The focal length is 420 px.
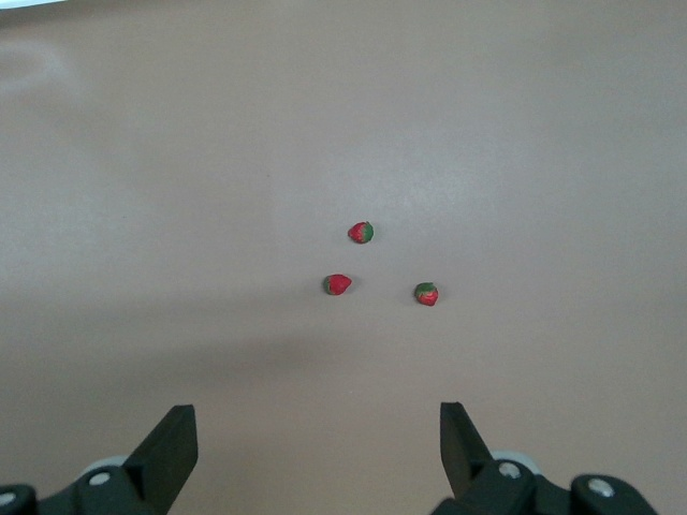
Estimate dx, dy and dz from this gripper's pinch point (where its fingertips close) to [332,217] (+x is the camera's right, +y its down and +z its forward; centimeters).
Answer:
(-1.0, -12.3, 46.4)

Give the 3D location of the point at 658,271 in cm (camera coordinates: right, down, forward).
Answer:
(48.2, 2.0, 63.5)

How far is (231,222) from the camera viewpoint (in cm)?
62.7

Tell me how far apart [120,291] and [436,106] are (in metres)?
0.553

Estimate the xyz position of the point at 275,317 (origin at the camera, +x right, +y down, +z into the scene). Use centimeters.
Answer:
(-10.9, 8.9, 63.8)

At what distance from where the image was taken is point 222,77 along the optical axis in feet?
2.006

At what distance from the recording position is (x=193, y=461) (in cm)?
14.9

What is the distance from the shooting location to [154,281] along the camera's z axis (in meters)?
0.632

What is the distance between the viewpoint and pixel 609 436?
657mm

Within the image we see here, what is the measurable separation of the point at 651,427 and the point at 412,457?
384mm

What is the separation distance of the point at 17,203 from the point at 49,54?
226 mm

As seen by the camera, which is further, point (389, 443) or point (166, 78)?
point (389, 443)

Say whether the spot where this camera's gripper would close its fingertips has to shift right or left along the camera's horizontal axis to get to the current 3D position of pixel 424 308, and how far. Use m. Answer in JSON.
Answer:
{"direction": "right", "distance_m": 0.131}

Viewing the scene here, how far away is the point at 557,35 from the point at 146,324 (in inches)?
29.80

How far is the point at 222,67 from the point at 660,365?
2.676ft

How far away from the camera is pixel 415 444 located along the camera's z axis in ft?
2.151

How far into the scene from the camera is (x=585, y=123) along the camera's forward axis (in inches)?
24.34

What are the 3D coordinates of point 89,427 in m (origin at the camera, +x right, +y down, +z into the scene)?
(-0.403, 0.265, 0.646)

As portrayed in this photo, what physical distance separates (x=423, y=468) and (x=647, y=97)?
0.664 m

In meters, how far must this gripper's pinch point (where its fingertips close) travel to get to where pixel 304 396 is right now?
0.512

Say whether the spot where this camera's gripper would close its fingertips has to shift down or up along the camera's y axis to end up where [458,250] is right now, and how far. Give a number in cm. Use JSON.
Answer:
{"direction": "up", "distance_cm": 7.3}

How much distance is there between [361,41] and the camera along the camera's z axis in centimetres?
60.9

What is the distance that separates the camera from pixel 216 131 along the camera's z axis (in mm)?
617

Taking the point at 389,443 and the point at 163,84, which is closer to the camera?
the point at 163,84
